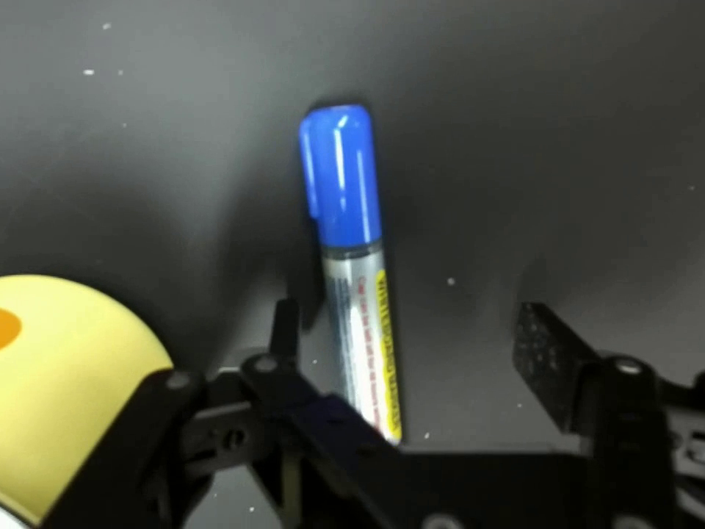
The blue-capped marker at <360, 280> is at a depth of 15.5cm.
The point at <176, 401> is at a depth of 10.4cm.
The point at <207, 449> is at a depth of 11.2cm.
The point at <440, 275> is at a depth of 17.3cm.
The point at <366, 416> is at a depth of 17.0cm.
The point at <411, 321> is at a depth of 17.8cm.
